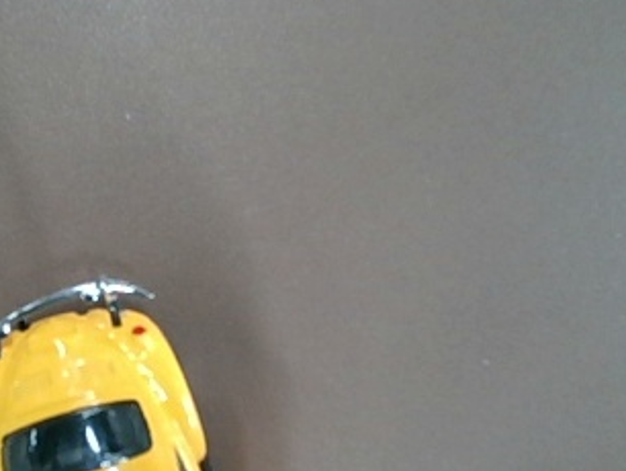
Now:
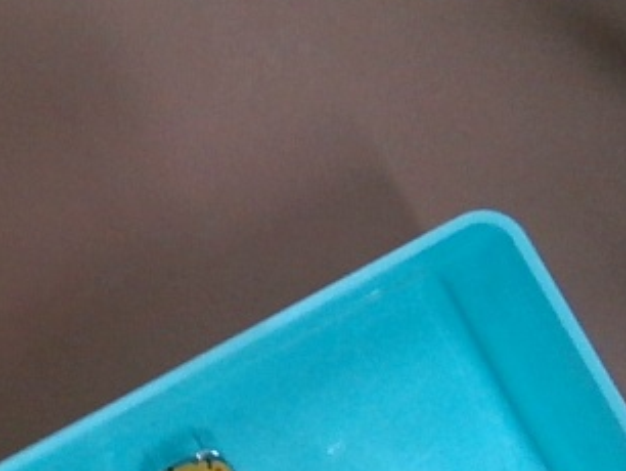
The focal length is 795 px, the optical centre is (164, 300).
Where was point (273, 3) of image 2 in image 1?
[585, 232]
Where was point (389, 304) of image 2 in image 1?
out of view
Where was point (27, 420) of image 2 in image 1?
out of view
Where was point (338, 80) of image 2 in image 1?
out of view
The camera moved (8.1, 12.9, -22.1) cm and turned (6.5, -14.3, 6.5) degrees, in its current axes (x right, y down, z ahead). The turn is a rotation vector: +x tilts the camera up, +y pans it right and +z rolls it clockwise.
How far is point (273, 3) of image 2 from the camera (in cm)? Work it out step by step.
Same point in image 1: (585, 232)
Lens distortion: small
Without the rotation = (585, 232) rotated by (-6.5, 14.3, -6.5) degrees = (872, 250)
Disparity in x = 872 − 273 = 599 px
Pixels from centre = 872 − 164 = 708 px
Depth = (focal length × move right − pixels from centre × move ahead) / disparity = (795 × 8.1 − 708 × (-22.1)) / 599 = (6439.5 − (-15646.8)) / 599 = 22086.3 / 599 = 36.9 cm
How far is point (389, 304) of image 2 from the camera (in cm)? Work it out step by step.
Same point in image 1: out of view, so can't triangulate
Estimated depth ≈ 35.3 cm
